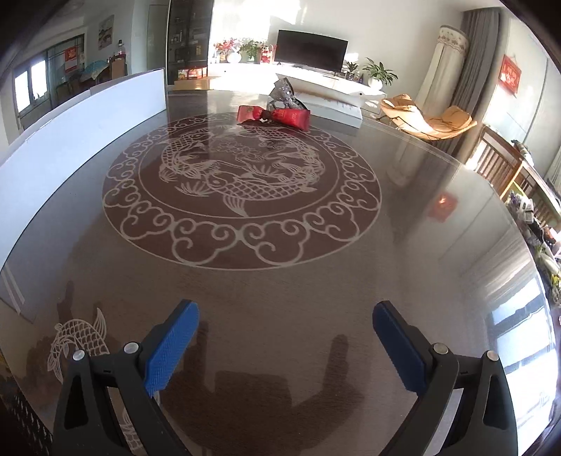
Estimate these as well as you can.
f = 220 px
(1) I need to know which of the spot at (241, 229) and the spot at (464, 173) is farther from the camera. Tell me briefly.
Solution: the spot at (464, 173)
(2) The spot at (224, 391) is how far from the camera? (Unit: millimetres) Tell me briefly.
Solution: It's 97mm away.
(3) Find the distance between the spot at (374, 321) and the camera. (Unit: millimetres) Tell me briefly.
Solution: Depth: 109mm.
